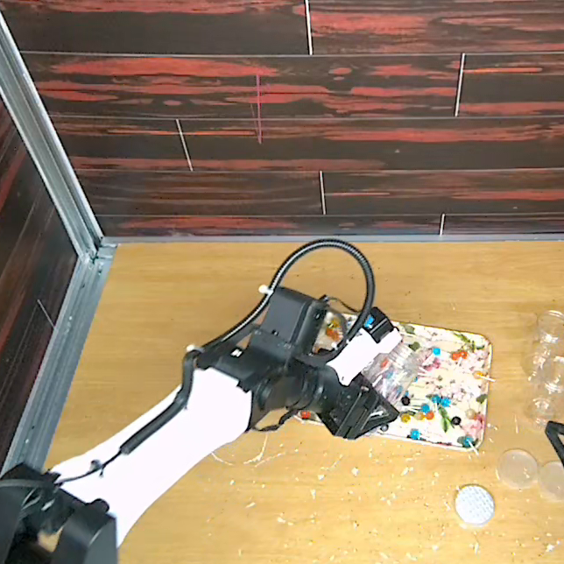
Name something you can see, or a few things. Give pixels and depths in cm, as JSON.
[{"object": "clear plastic jar lid", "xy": [516, 468], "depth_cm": 93.4}]
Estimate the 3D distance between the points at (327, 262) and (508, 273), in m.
0.567
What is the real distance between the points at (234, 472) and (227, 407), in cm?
39.6
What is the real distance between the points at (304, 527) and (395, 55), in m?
0.689
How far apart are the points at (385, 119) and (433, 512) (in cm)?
60.0
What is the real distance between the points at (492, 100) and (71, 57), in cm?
64.3
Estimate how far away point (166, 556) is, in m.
0.863
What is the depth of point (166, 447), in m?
0.510
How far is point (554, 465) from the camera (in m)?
0.931
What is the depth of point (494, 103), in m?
1.015
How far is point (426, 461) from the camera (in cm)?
94.9
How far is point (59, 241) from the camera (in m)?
1.180
